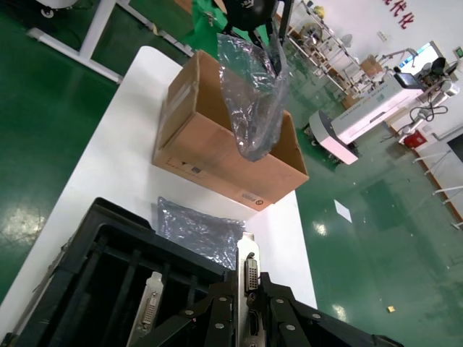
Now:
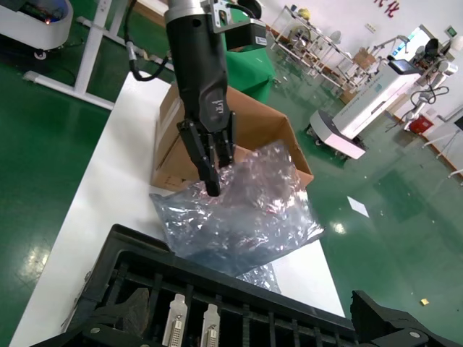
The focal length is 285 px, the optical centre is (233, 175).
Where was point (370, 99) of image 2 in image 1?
[371, 108]
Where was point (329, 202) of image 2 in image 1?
[316, 203]
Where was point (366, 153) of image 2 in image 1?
[358, 160]
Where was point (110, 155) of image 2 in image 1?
[114, 128]
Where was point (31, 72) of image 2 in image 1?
[36, 29]
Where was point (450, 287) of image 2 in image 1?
[416, 298]
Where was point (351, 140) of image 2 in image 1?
[346, 145]
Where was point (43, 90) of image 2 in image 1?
[47, 50]
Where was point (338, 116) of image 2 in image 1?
[337, 120]
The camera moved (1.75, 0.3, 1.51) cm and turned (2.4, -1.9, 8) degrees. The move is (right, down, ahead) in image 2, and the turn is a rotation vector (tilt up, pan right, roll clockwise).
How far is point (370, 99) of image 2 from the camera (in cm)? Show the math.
In image 1: (371, 108)
Lens distortion: small
With the camera's turn undone = (371, 108) rotated by (-2.4, 1.9, -8) degrees = (371, 100)
Disparity in x = 371 - 370 = 1 px, too small to triangulate
Estimated depth: about 301.5 cm
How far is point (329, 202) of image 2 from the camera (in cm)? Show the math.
In image 1: (316, 203)
Lens distortion: small
With the camera's turn undone = (316, 203) rotated by (-2.4, 1.9, -8) degrees = (331, 203)
Disparity in x = 331 - 329 = 2 px, too small to triangulate
Estimated depth: about 260.6 cm
